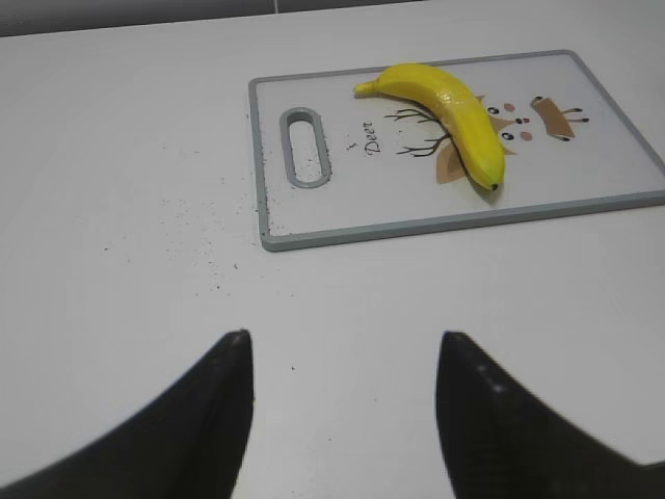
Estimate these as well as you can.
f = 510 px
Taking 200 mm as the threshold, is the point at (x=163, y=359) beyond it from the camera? yep
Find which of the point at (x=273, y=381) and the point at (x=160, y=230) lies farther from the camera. point at (x=160, y=230)
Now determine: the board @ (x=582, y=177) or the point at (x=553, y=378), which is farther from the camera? board @ (x=582, y=177)
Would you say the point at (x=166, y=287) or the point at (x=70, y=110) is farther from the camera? point at (x=70, y=110)
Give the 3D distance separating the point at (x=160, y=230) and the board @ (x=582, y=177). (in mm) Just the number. 361
